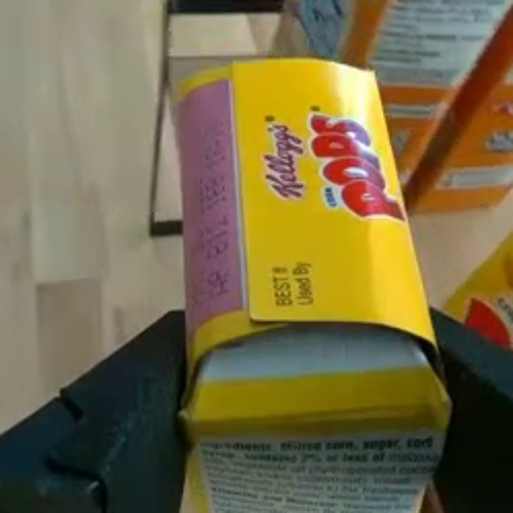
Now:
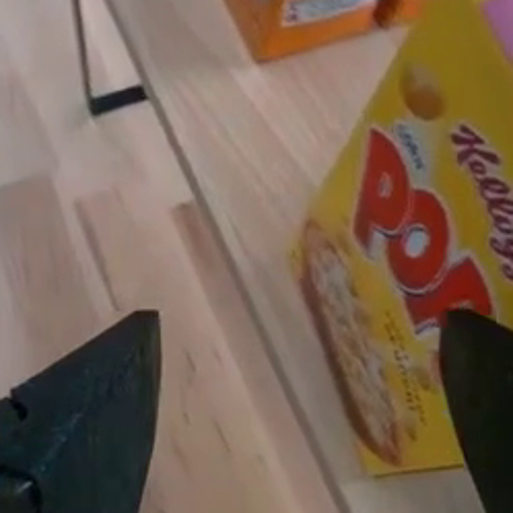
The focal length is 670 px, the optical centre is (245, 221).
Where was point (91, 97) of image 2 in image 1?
[153, 221]
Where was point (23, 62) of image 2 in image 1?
[104, 178]
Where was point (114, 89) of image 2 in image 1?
[174, 218]
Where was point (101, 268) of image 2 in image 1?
hidden
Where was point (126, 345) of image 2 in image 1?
on the gripper
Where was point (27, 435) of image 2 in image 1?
on the gripper
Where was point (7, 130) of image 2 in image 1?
[75, 233]
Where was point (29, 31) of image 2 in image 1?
[116, 154]
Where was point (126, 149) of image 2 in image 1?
[173, 271]
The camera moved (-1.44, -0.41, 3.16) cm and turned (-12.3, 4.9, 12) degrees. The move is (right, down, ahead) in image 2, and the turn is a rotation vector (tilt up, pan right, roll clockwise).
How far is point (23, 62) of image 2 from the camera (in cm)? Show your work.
Match in image 1: (104, 178)
Lens distortion: small
Without the rotation = (104, 178) rotated by (12.3, -4.9, -12) degrees = (15, 66)
Shift in x = 15 - 23 = -8 px, too small to triangulate
Depth ~ 39.2 cm
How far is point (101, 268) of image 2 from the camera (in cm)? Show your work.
Match in image 1: hidden, so can't triangulate
Depth ~ 35.0 cm
